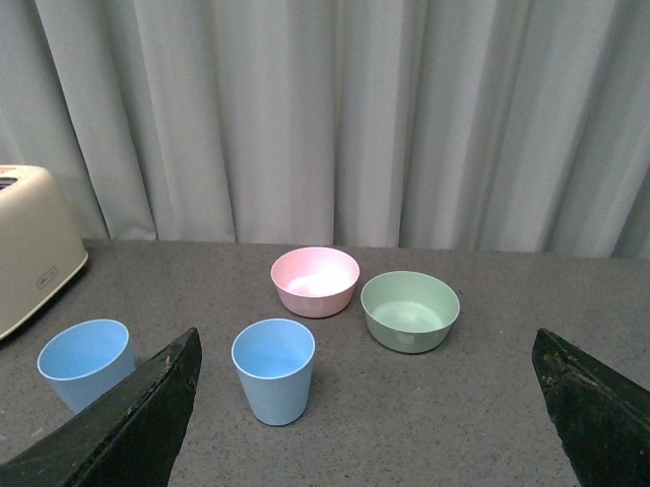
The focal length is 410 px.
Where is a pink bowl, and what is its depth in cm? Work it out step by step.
Pixel: (315, 278)
Edge pixels: (273, 282), (355, 282)
Size in the image = 355 − 273 = 82 px
Real size ≈ 11.4 cm
Distance from the camera = focal length × real size / size in the image = 410 × 11.4 / 82 = 57.0 cm
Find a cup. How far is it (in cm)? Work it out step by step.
Pixel: (274, 350)
Edge pixels: (273, 319), (273, 425)
Size in the image = 425 − 319 = 106 px
Real size ≈ 10.2 cm
Distance from the camera = focal length × real size / size in the image = 410 × 10.2 / 106 = 39.5 cm
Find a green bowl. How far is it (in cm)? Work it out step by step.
Pixel: (411, 308)
Edge pixels: (365, 311), (458, 311)
Size in the image = 458 − 365 = 93 px
Real size ≈ 11.5 cm
Distance from the camera = focal length × real size / size in the image = 410 × 11.5 / 93 = 50.7 cm
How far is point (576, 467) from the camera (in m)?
0.085
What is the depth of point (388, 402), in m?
0.420
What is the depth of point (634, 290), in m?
0.595
